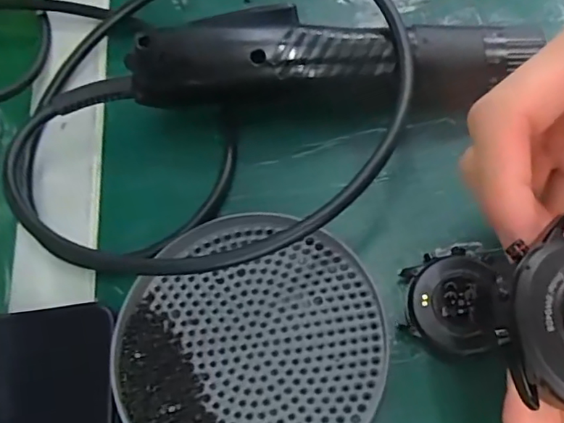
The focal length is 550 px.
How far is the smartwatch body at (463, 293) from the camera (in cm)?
23.7
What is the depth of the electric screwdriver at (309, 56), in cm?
27.3
